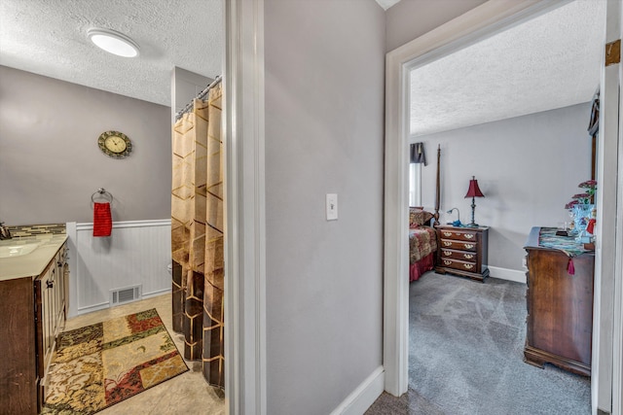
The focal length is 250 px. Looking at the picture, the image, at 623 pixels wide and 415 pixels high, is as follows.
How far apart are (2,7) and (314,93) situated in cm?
204

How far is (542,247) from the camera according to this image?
5.81 ft

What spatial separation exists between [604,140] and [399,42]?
42.5 inches

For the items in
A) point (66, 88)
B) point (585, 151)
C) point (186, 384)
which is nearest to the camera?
point (186, 384)

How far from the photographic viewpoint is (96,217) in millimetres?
2588

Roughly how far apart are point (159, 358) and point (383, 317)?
1716 millimetres

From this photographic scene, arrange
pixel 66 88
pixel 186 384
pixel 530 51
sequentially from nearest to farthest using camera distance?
pixel 186 384 < pixel 530 51 < pixel 66 88

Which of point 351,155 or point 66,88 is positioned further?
point 66,88

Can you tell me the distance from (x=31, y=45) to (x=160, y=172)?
1452 millimetres

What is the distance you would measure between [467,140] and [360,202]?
3652 millimetres

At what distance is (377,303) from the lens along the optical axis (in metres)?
1.53

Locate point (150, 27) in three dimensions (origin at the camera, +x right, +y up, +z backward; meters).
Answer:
(-1.12, 1.25, -1.73)

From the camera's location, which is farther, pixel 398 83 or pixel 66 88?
pixel 66 88

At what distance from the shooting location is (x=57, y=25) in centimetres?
169

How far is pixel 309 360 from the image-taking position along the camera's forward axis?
44.5 inches

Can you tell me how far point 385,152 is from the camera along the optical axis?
152 cm

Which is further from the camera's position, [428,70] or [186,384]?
[428,70]

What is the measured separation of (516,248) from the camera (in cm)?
362

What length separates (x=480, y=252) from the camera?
3.55m

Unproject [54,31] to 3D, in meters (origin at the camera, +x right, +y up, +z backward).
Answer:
(-1.81, 1.24, -1.75)

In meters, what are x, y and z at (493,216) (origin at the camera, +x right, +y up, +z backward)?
(2.80, -0.14, -3.83)

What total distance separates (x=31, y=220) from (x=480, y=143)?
564 cm

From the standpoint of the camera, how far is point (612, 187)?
1012 mm
